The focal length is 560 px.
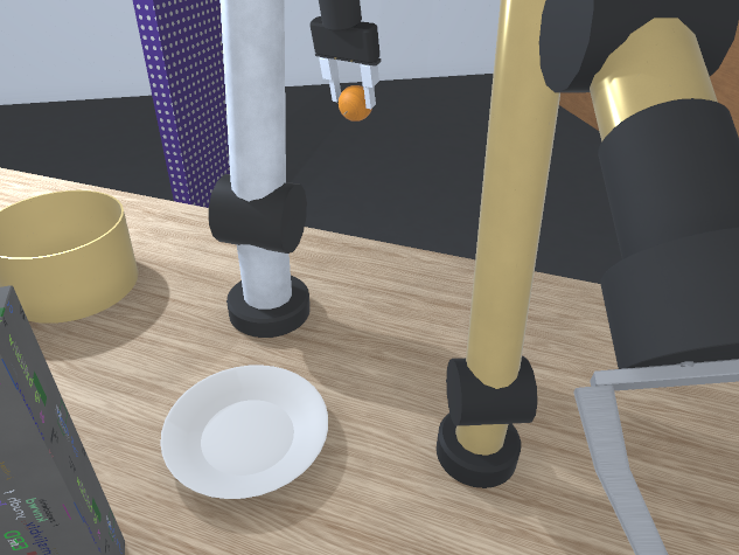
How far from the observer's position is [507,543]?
55.3 cm

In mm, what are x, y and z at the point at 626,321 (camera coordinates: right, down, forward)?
(108, 19, 240)

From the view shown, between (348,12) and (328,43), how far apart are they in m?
0.080

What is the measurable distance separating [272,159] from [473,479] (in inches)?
16.84

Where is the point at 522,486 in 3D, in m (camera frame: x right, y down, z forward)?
(0.163, 0.224, 0.605)

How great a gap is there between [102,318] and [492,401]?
0.581 meters

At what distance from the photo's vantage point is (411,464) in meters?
0.623

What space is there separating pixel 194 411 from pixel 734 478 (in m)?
0.609

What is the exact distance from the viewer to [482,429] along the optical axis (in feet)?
1.874

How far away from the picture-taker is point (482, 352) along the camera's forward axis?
53.0cm

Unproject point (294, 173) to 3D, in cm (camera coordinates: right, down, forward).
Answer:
(-36.9, -51.1, 273.3)

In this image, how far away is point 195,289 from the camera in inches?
34.32

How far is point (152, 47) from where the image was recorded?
154.8cm

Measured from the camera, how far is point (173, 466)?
585 millimetres

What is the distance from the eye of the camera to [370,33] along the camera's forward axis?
3.037 feet

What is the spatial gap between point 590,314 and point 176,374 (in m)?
0.597

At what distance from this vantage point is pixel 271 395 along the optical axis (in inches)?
27.10

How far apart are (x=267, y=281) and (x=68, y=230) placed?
1.356ft
